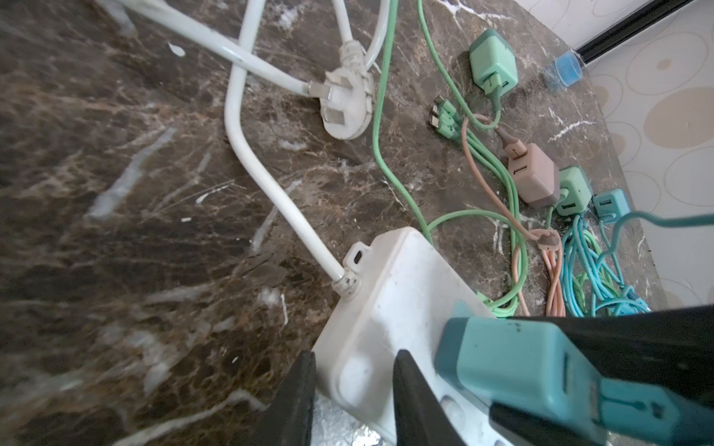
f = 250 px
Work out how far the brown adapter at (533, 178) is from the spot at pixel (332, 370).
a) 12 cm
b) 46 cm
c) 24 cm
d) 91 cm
c
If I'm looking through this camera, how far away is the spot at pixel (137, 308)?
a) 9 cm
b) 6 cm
a
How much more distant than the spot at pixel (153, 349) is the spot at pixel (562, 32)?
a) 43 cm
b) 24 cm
a
